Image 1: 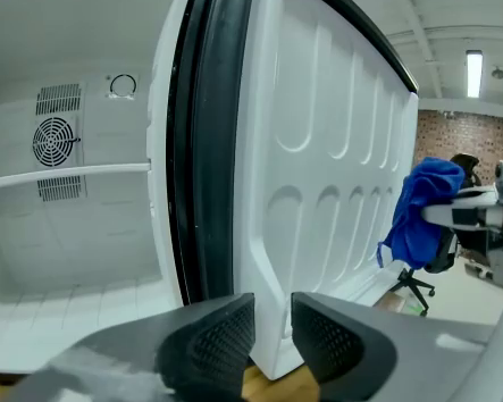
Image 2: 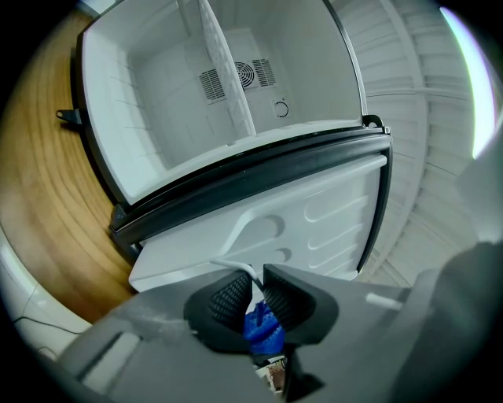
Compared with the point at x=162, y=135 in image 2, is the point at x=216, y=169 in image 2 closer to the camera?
yes

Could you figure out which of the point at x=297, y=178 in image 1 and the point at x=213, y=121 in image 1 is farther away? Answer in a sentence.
That's the point at x=297, y=178 in image 1.

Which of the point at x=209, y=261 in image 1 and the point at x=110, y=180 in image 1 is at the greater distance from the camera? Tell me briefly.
the point at x=110, y=180 in image 1

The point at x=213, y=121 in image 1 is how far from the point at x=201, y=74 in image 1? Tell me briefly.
About 2.8 centimetres apart.

